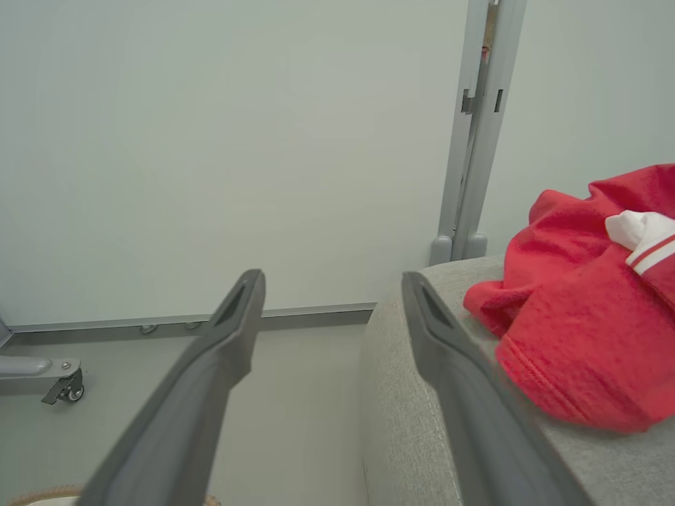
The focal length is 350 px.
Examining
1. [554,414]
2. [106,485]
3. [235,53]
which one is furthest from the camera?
[235,53]

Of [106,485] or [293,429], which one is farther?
[293,429]

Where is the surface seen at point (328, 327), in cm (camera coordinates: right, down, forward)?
(-2.1, 17.7, 81.7)

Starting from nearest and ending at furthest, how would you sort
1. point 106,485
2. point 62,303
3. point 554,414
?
point 106,485, point 554,414, point 62,303

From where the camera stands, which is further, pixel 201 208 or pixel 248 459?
pixel 201 208

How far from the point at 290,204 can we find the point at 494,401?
594 mm

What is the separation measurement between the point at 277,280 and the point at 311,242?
0.115 metres

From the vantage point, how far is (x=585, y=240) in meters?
0.277

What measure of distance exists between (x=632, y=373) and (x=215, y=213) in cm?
60.4

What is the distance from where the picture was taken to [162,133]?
0.550 m

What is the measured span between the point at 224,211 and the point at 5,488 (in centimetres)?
58.3

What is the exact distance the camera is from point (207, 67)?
20.06 inches

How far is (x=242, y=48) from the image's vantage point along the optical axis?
1.645 ft

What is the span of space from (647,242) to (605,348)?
0.076m

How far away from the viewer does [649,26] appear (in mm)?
533

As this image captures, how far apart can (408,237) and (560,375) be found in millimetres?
489

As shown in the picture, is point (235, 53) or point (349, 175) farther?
point (349, 175)

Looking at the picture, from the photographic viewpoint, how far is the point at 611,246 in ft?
0.798

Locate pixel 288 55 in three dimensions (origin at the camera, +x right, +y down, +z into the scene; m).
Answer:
(-0.074, -0.299, 0.514)

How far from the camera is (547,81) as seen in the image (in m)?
0.567

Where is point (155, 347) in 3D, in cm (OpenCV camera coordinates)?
(-41.9, 21.9, 77.1)

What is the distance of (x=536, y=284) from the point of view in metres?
0.260

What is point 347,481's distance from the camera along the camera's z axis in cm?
52.8
